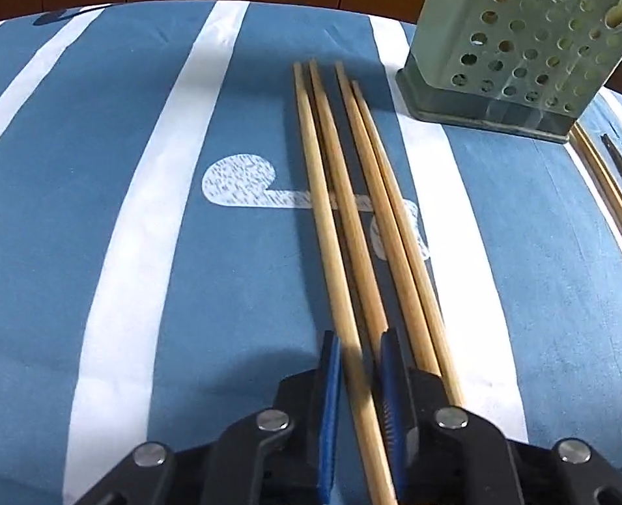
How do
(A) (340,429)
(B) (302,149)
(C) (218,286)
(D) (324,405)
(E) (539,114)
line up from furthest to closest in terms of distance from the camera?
(E) (539,114), (B) (302,149), (C) (218,286), (A) (340,429), (D) (324,405)

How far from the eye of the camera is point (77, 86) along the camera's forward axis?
7.86 inches

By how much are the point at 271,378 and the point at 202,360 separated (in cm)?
2.3

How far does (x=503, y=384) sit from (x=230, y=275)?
0.108 metres

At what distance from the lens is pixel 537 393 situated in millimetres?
128

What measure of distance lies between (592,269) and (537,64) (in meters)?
0.120

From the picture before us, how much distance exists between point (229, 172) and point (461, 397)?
0.131 metres

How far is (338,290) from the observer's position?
0.459 ft

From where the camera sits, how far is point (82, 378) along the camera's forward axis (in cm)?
11.3

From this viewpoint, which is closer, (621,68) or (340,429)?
(340,429)

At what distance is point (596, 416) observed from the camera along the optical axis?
4.83 inches

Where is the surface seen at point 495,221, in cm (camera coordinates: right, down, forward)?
(8.8, -1.5, 17.7)

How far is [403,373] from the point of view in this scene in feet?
0.316

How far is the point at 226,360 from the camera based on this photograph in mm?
125

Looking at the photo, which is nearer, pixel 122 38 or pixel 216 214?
pixel 216 214

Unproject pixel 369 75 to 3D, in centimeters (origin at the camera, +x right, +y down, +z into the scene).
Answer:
(3.6, -11.4, 23.8)

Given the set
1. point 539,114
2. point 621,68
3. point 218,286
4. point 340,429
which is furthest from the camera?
point 621,68

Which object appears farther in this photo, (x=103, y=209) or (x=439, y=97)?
(x=439, y=97)

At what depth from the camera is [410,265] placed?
15.1cm

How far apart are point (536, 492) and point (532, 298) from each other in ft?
0.366

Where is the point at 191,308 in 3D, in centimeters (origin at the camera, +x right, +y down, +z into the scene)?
(-4.2, 1.9, 13.4)

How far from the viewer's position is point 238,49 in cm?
23.7

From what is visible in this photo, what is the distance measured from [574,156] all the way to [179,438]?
0.281 meters
